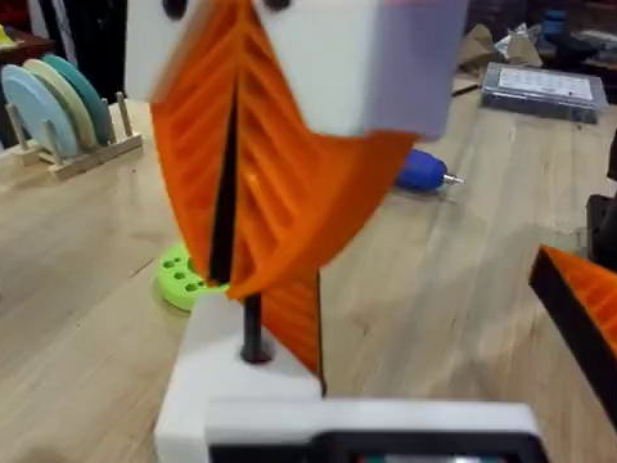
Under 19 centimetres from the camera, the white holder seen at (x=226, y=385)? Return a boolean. True
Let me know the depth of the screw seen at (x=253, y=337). 11.2 centimetres
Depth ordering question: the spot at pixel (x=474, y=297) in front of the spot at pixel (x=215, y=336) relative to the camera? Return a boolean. False
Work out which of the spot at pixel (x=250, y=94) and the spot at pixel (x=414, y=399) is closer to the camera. The spot at pixel (x=250, y=94)
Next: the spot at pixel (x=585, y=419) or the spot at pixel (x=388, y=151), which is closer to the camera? The spot at pixel (x=388, y=151)
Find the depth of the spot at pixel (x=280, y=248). 12.8 centimetres
